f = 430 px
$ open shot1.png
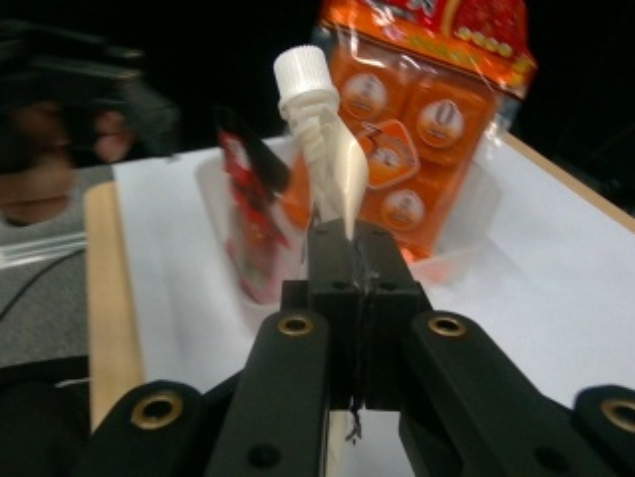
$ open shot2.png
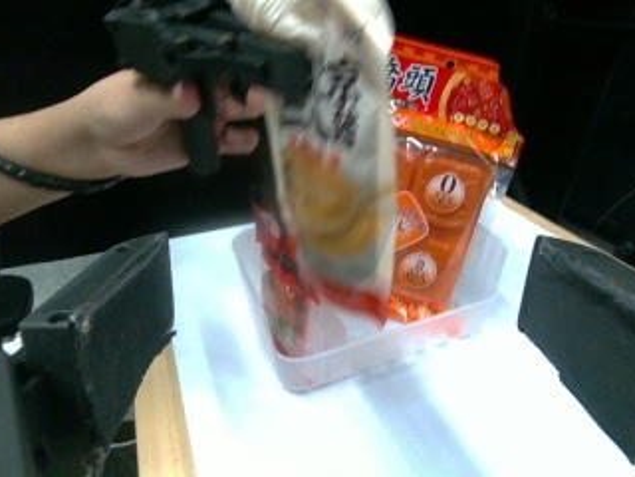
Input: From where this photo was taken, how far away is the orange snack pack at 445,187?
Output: 16.3 inches
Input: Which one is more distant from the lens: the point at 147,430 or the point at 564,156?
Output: The point at 564,156
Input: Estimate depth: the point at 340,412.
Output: 14.1 inches
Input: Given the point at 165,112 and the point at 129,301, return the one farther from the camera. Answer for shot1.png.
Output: The point at 129,301
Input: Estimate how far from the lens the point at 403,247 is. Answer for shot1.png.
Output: 16.1 inches
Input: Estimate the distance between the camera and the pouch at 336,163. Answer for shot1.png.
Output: 4.4 inches
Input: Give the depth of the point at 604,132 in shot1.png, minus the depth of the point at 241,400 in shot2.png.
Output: 40.1 inches
